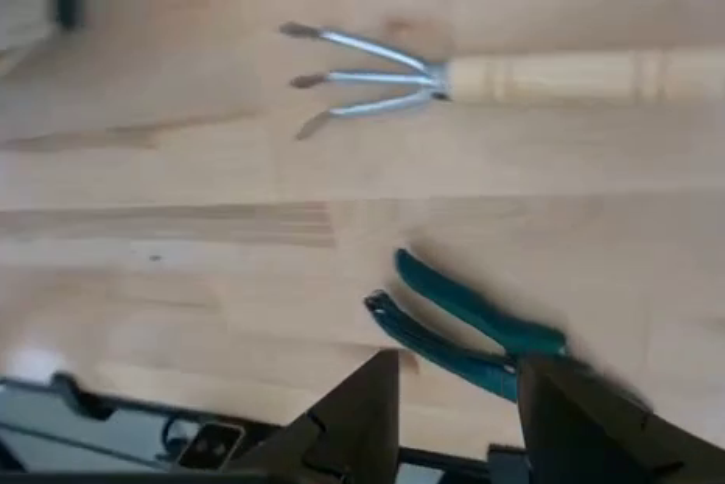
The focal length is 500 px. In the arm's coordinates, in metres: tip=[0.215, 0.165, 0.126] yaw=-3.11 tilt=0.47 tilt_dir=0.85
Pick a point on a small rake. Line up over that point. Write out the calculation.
Small rake: pixel (498, 77)
Going straight down, the gripper lands at: (538, 139)
Error right in the picture ≈ -0.017 m
Error up in the picture ≈ 0.024 m
Picture right, in the arm's axes = (cos(yaw), sin(yaw)) = (cos(-3.11), sin(-3.11)) = (-1.000, -0.032)
Picture up, in the arm's axes = (-sin(yaw), cos(yaw)) = (0.032, -1.000)
Move = error right * picture right + error up * picture up = -0.017 * (-1.000, -0.032) + 0.024 * (0.032, -1.000) = (0.018, -0.023) m
Target = tip + move = (0.215, 0.165) + (0.018, -0.023) = (0.233, 0.142) m
Length of the move = sqrt(0.018^2 + (-0.023)^2) = 0.029 m
Lined up before the move (within 0.02 m)? 0.029 >= 0.02, so no
